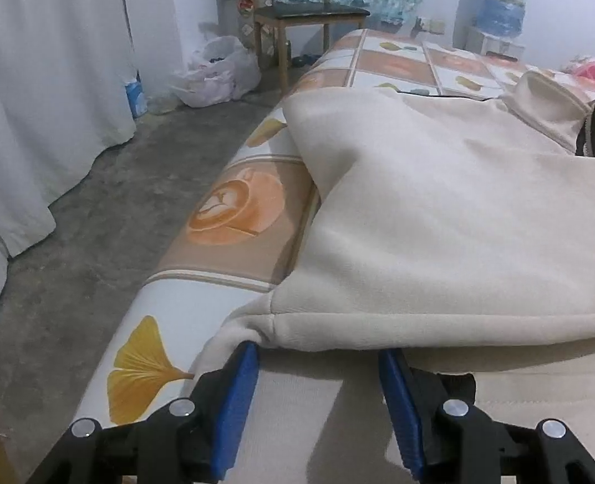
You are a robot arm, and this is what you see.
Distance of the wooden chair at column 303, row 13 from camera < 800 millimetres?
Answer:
no
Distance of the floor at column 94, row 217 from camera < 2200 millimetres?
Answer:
yes
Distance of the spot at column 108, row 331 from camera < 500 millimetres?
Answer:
no
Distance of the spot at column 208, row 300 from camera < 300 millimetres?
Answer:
yes
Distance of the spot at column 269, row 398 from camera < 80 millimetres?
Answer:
no
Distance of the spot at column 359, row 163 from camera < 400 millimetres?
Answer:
yes
